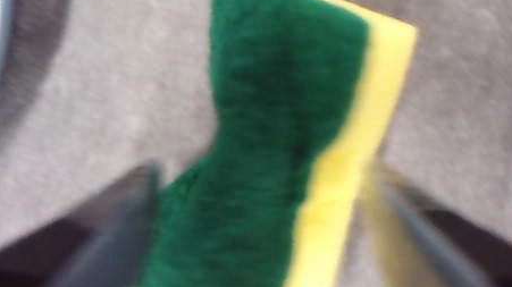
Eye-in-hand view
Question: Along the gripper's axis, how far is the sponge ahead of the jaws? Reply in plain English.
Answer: 1.0in along the approach axis.

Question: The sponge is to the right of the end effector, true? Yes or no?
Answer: Yes.

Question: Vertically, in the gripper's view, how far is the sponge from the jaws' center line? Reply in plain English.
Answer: Move 0.8in up.

